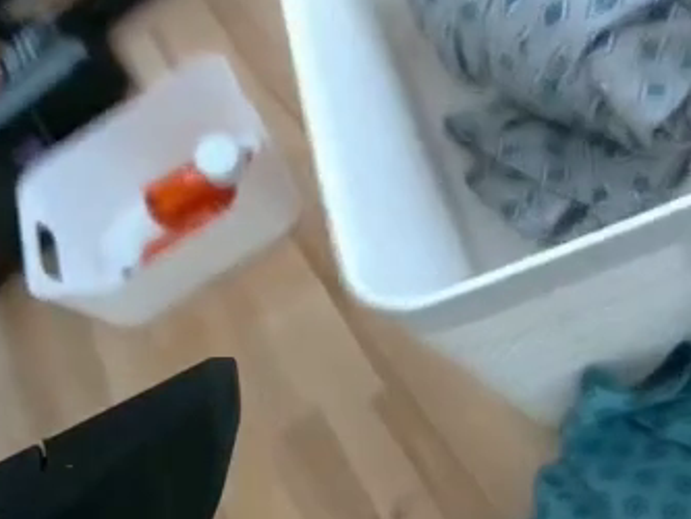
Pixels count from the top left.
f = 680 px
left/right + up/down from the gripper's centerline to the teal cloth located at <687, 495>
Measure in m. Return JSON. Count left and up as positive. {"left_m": -0.09, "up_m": -0.12}
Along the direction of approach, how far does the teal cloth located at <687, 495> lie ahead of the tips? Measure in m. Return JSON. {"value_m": 0.13}
